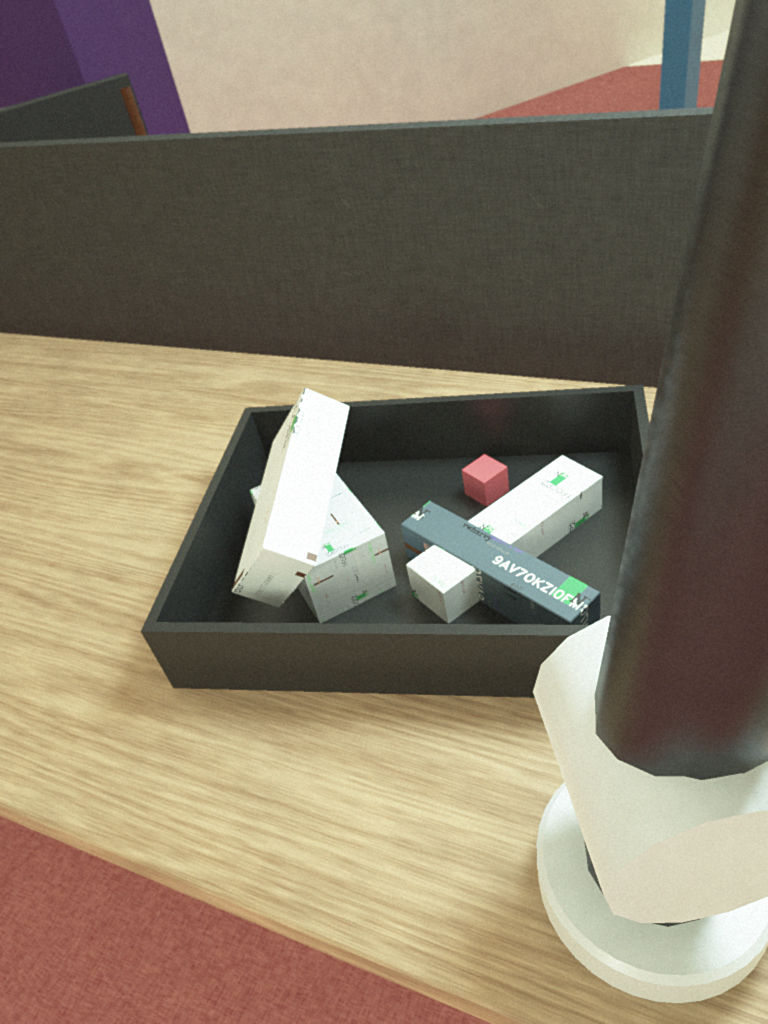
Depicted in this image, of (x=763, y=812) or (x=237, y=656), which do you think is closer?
(x=763, y=812)

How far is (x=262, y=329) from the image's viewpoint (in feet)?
3.770

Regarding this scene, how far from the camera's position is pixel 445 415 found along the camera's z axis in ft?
2.593

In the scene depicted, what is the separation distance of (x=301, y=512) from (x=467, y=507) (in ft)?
0.662

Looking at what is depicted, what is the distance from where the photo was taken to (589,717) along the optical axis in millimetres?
382

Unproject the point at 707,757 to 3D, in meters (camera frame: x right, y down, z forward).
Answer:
(0.133, 0.101, 0.324)

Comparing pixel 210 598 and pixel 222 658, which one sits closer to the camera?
pixel 222 658

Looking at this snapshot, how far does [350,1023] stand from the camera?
110.9 cm

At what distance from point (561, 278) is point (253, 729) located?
0.611m

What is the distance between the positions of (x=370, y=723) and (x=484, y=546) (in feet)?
0.568

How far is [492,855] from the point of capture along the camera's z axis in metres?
0.517

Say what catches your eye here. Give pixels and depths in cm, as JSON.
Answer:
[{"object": "cube", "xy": [485, 480], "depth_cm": 74.5}]

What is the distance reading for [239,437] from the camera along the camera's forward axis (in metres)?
0.792

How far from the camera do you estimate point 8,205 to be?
118.4cm

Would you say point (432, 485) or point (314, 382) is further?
point (314, 382)

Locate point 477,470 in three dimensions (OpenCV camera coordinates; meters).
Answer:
(0.090, -0.040, 0.757)

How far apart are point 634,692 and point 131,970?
119.1 cm

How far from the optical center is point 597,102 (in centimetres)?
389.6
